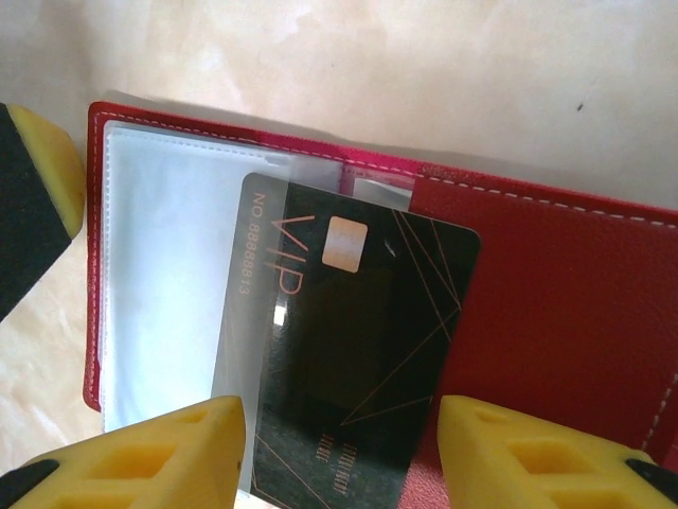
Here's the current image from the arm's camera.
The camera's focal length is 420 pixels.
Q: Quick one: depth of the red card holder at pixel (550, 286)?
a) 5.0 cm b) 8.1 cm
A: b)
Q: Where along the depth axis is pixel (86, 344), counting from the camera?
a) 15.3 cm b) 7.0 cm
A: a)
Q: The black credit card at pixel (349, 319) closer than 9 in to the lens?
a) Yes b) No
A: a)
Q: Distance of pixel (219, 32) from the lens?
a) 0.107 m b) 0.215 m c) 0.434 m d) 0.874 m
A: a)
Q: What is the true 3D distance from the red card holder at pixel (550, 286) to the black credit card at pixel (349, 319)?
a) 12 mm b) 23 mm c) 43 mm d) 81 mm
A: c)
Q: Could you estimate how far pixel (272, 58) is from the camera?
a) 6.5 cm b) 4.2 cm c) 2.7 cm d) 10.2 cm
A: d)
